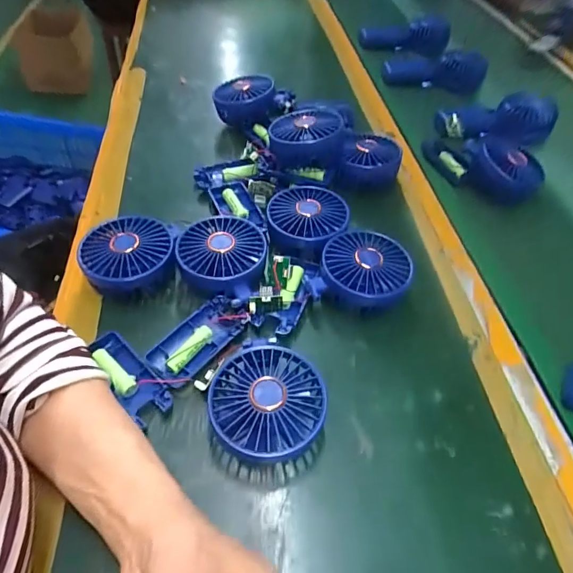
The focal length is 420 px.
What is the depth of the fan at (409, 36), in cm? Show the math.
Endpoints: (358, 36), (449, 36)
Real size: about 17.6 cm
Size in pixels = 449 - 358 = 91 px
Distance from the camera = focal length * real size / size in pixels = 420 * 17.6 / 91 = 81.2 cm
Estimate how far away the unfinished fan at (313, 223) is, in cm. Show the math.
Endpoints: (266, 217), (350, 217)
Real size: about 8.9 cm
Size in pixels = 350 - 266 = 84 px
Distance from the camera = focal length * real size / size in pixels = 420 * 8.9 / 84 = 44.5 cm
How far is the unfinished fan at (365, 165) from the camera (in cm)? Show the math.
Endpoints: (338, 162), (401, 162)
Real size: about 7.8 cm
Size in pixels = 401 - 338 = 63 px
Distance from the camera = focal length * real size / size in pixels = 420 * 7.8 / 63 = 52.0 cm
